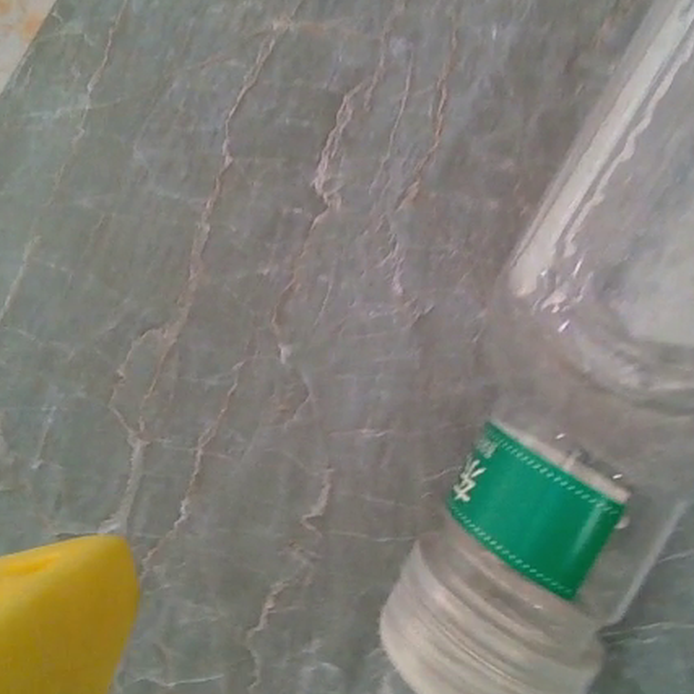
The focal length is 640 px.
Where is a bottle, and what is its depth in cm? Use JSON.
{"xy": [689, 275], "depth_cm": 10.6}
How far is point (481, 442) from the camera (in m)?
0.124
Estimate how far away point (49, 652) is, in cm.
7.6
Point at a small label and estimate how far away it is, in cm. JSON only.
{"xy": [537, 516], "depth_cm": 10.8}
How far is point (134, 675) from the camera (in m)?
0.175
